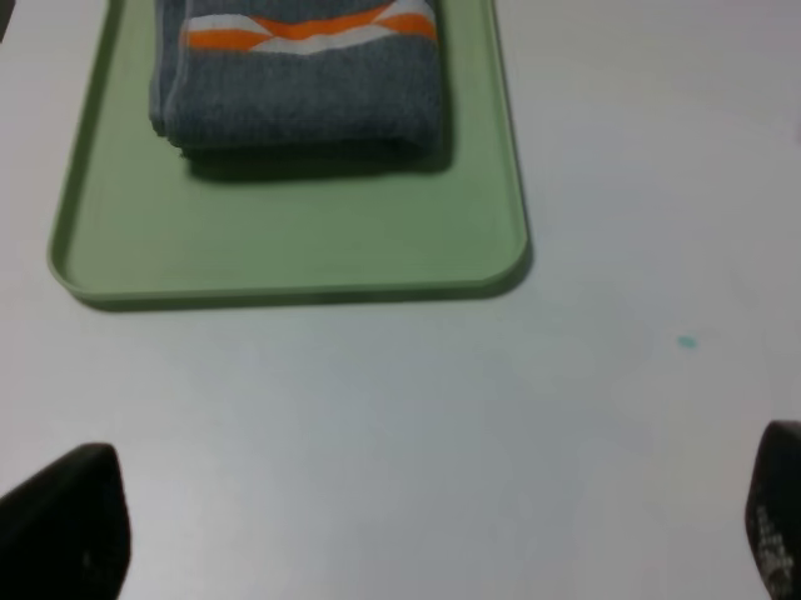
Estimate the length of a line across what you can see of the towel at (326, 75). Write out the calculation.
Actual size: about 17.4 cm
Edge pixels: (153, 75), (441, 75)
Size in pixels = 441 - 153 = 288 px
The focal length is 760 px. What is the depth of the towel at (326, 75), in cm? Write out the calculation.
Distance = focal length * actual size / size in pixels = 760 * 17.4 / 288 = 45.9 cm
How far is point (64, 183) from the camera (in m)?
0.451
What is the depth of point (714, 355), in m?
0.395
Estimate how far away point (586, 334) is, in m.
0.403
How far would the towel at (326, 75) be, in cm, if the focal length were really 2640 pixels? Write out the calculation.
Distance = focal length * actual size / size in pixels = 2640 * 17.4 / 288 = 159.5 cm
